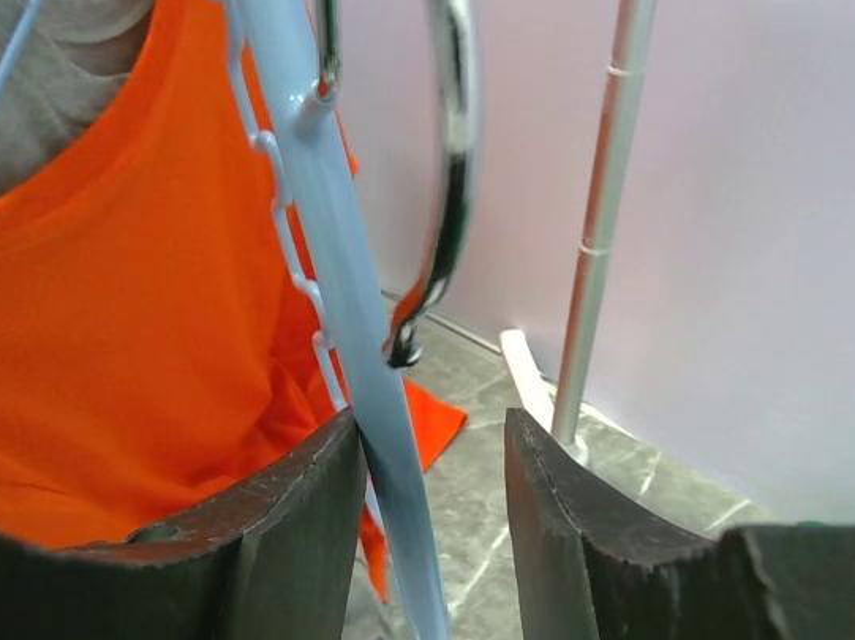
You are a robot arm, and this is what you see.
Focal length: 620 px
Q1. Relative to the gripper, is the orange cloth seen at 130,367 on the right or the left in this photo? Format: JSON
A1. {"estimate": "left"}

Q2. Do the gripper's fingertips sit within 8 in of the grey garment seen at 84,43, measured in a straight line? Format: JSON
A2. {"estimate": false}

Q3. Would advancing the gripper 3.2 in along its pointing direction carry the fingertips beyond the point level with the orange cloth seen at 130,367? Format: JSON
A3. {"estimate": false}

Q4. The grey garment seen at 84,43 is the goal: which vertical direction on screen gets the orange cloth seen at 130,367 there? Format: JSON
A4. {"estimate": "up"}

